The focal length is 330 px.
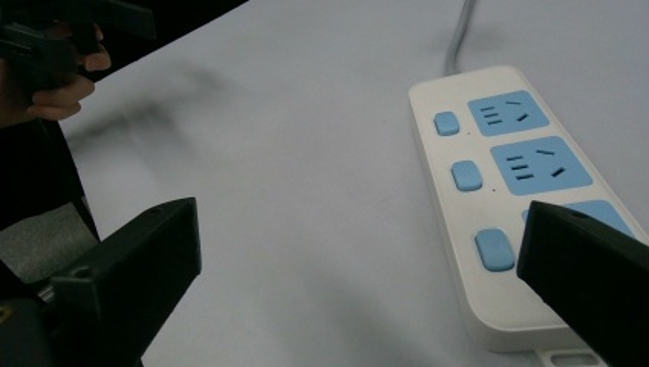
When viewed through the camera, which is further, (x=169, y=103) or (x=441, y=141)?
(x=169, y=103)

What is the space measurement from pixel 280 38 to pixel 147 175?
236 millimetres

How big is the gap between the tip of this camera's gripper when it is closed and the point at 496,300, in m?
0.068

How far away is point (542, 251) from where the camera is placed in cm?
8.2

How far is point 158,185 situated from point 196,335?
0.147m

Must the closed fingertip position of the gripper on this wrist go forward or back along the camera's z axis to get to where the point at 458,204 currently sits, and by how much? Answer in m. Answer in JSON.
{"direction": "forward", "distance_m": 0.044}

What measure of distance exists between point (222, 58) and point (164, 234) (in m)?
0.402

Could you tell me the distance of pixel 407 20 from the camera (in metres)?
0.353

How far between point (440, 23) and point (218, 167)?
255mm

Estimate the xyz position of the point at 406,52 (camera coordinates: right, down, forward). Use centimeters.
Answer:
(7.7, -12.3, 31.2)

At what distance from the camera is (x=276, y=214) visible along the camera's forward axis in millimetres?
222

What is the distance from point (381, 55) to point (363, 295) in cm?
23.8

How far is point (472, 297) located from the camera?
12.8cm

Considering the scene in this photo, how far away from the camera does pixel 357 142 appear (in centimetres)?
24.7

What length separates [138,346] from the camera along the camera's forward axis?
0.065m

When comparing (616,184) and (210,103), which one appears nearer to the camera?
(616,184)

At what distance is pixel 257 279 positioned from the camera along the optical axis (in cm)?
19.3

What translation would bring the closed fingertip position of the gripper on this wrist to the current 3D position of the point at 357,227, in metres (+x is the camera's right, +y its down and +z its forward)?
(0.011, 0.020, 0.086)

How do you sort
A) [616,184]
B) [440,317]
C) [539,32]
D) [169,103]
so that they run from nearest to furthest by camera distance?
[440,317] < [616,184] < [539,32] < [169,103]

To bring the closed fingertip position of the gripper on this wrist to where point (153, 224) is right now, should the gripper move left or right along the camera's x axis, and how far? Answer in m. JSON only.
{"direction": "left", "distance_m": 0.048}

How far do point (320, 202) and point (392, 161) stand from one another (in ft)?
0.184

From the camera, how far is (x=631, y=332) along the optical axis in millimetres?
62

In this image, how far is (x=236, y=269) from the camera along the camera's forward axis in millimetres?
202

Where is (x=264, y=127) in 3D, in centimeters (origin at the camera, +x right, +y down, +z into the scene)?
(-5.3, -4.9, 29.5)

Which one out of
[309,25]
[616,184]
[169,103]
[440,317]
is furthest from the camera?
[309,25]

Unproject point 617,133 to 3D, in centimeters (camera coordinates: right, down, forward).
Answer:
(17.0, -2.9, 19.2)

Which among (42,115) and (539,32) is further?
(42,115)
